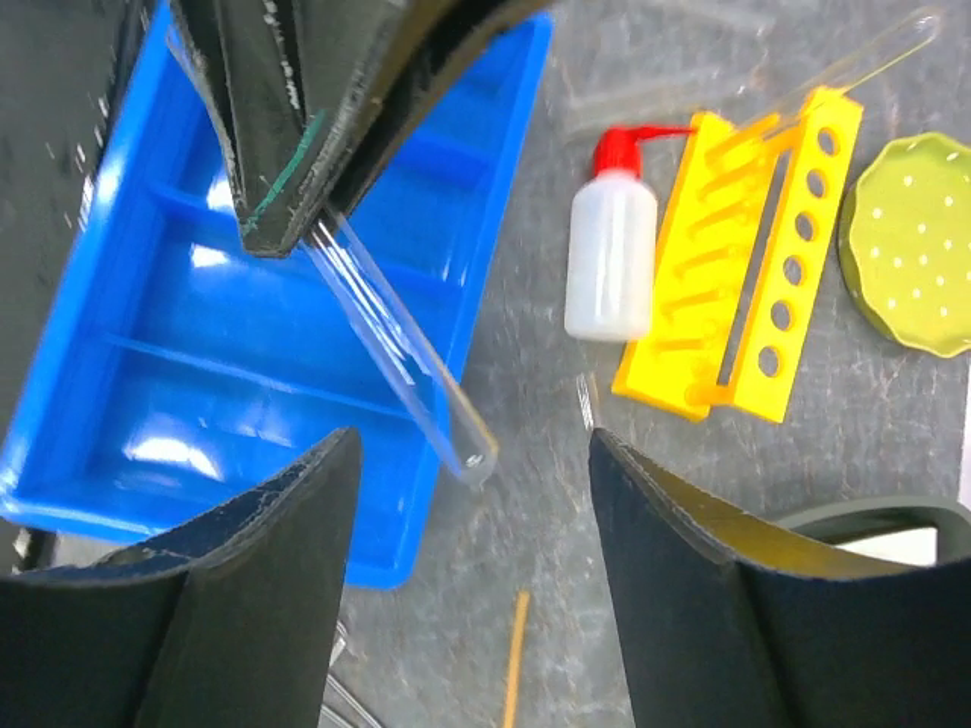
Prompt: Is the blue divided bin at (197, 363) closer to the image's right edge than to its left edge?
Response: no

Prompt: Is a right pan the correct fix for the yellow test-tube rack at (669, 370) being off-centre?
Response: yes

